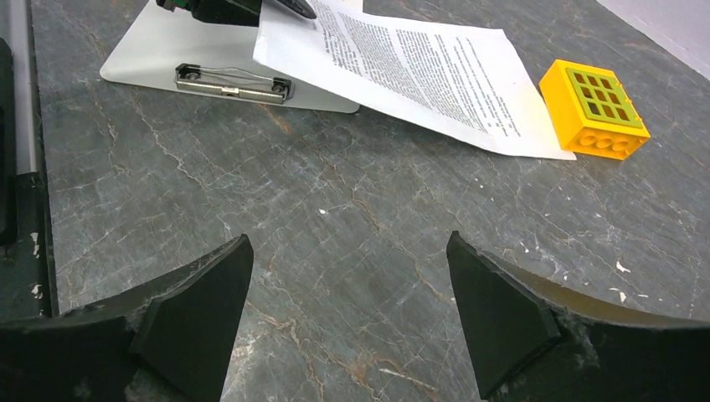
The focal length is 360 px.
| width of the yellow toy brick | 0.08 meters. |
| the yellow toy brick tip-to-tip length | 0.11 meters. |
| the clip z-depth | 0.31 meters. |
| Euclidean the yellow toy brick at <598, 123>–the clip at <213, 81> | 0.34 meters. |
